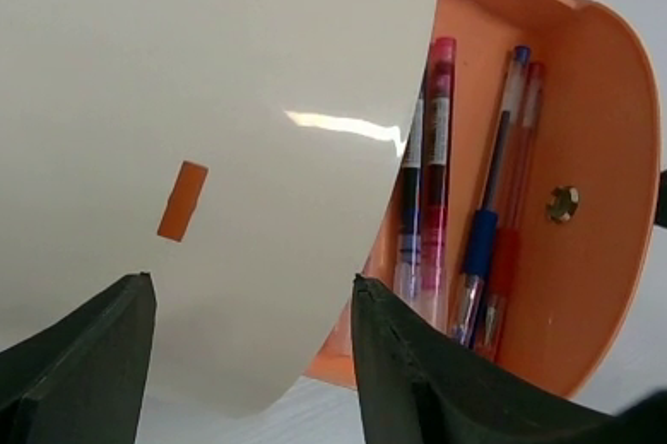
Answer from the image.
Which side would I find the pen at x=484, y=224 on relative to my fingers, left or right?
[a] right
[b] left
a

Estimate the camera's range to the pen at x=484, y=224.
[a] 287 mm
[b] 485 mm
a

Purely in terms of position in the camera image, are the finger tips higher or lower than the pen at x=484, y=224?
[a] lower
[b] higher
a

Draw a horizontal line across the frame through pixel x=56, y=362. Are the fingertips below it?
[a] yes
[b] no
b

